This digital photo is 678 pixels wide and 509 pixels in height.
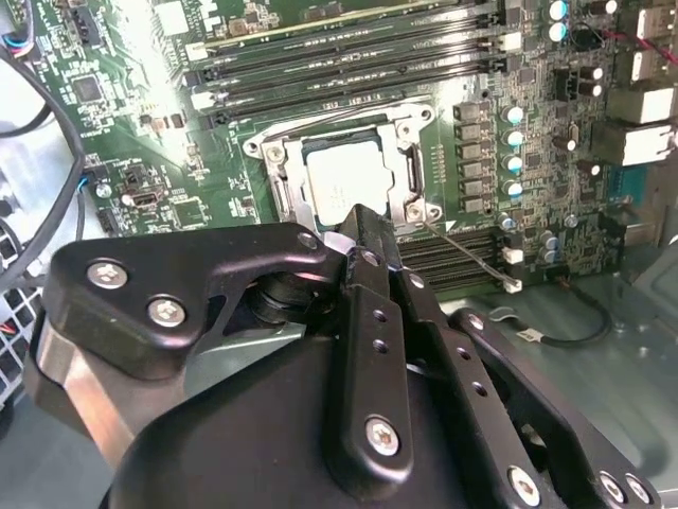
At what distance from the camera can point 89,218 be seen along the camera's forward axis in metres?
0.257

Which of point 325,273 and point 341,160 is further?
point 341,160

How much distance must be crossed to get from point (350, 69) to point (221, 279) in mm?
161

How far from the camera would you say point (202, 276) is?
0.082 metres

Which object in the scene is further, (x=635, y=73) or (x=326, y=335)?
(x=635, y=73)

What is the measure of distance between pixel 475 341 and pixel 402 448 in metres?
0.055

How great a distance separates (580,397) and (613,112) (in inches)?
5.82

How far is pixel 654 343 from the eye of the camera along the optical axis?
0.207 meters

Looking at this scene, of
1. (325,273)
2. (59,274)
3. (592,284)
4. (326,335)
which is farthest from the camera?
(592,284)

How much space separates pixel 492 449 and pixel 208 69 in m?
0.201

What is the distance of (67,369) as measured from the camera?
0.231 ft

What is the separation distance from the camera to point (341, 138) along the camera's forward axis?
22.5 cm

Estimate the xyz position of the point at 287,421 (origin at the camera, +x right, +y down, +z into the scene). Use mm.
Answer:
(-8, 27, 66)

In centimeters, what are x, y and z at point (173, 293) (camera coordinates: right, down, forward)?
(-2.9, 0.7, 7.4)

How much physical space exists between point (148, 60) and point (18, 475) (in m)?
0.230

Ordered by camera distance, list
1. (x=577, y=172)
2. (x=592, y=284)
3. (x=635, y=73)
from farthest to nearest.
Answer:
(x=592, y=284)
(x=577, y=172)
(x=635, y=73)

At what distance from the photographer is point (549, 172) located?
0.792 ft

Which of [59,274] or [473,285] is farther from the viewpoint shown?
[473,285]

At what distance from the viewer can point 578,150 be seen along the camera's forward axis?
0.236 m

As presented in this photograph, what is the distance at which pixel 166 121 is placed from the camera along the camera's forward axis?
221 millimetres

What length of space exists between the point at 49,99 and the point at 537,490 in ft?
0.829

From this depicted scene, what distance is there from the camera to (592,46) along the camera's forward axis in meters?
0.205

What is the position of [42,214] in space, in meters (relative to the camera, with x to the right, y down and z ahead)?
(-0.182, -0.023, 0.256)
